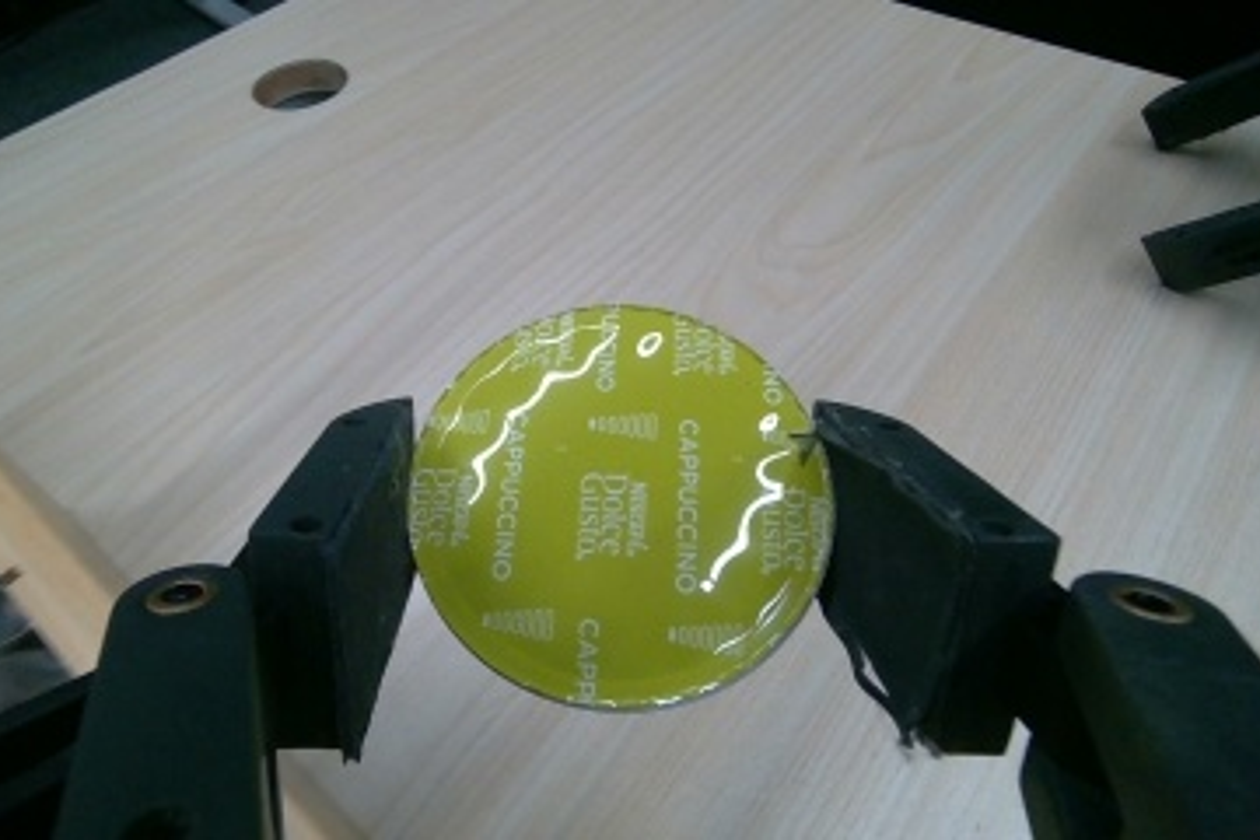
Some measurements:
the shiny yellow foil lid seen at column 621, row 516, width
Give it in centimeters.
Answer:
4.7cm wide.
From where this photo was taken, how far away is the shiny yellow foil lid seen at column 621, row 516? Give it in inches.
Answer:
Roughly 3.3in.
